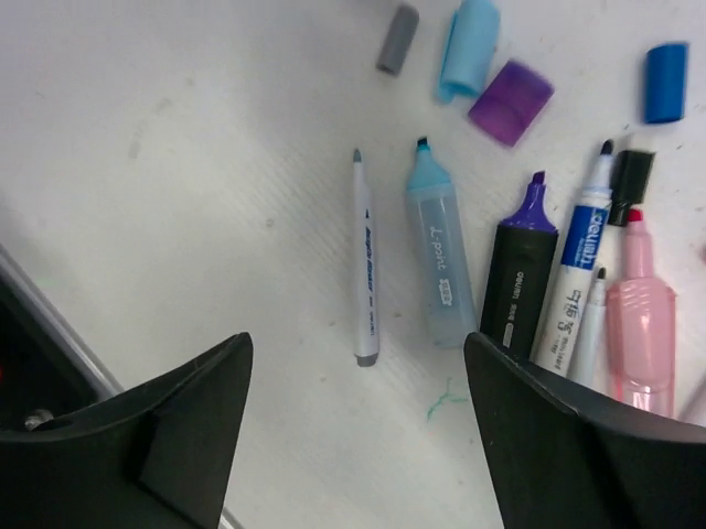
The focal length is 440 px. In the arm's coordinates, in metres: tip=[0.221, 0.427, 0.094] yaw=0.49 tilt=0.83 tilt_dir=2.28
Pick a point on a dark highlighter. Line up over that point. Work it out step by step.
Dark highlighter: pixel (525, 237)
Going straight down, the gripper lands at: (395, 294)
Error right in the picture ≈ 0.062 m
Error up in the picture ≈ 0.029 m
Picture right, in the arm's axes = (cos(yaw), sin(yaw)) = (cos(0.49), sin(0.49)) = (0.882, 0.471)
Picture up, in the arm's axes = (-sin(yaw), cos(yaw)) = (-0.471, 0.882)
Move = error right × picture right + error up × picture up = 0.062 × (0.882, 0.471) + 0.029 × (-0.471, 0.882) = (0.041, 0.055) m
Target = tip + move = (0.221, 0.427) + (0.041, 0.055) = (0.262, 0.482) m
Distance to move = √(0.041² + 0.055²) = 0.069 m
Lined up before moving (within 0.02 m)? 0.069 ≥ 0.02, so no
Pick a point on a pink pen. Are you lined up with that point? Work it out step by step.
Pink pen: pixel (641, 300)
Going straight down, the gripper lands at: (395, 294)
Error right in the picture ≈ 0.113 m
Error up in the picture ≈ 0.001 m
Picture right, in the arm's axes = (cos(yaw), sin(yaw)) = (cos(0.49), sin(0.49)) = (0.882, 0.471)
Picture up, in the arm's axes = (-sin(yaw), cos(yaw)) = (-0.471, 0.882)
Move = error right × picture right + error up × picture up = 0.113 × (0.882, 0.471) + 0.001 × (-0.471, 0.882) = (0.099, 0.054) m
Target = tip + move = (0.221, 0.427) + (0.099, 0.054) = (0.320, 0.481) m
Distance to move = √(0.099² + 0.054²) = 0.113 m
Lined up (within 0.02 m)? 0.113 ≥ 0.02, so no
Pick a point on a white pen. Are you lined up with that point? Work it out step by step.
White pen: pixel (364, 237)
Going straight down, the gripper lands at: (395, 294)
Error right in the picture ≈ -0.016 m
Error up in the picture ≈ 0.029 m
Picture right, in the arm's axes = (cos(yaw), sin(yaw)) = (cos(0.49), sin(0.49)) = (0.882, 0.471)
Picture up, in the arm's axes = (-sin(yaw), cos(yaw)) = (-0.471, 0.882)
Move = error right × picture right + error up × picture up = -0.016 × (0.882, 0.471) + 0.029 × (-0.471, 0.882) = (-0.028, 0.018) m
Target = tip + move = (0.221, 0.427) + (-0.028, 0.018) = (0.193, 0.445) m
Distance to move = √((-0.028)² + 0.018²) = 0.033 m
Lined up (within 0.02 m)? 0.033 ≥ 0.02, so no
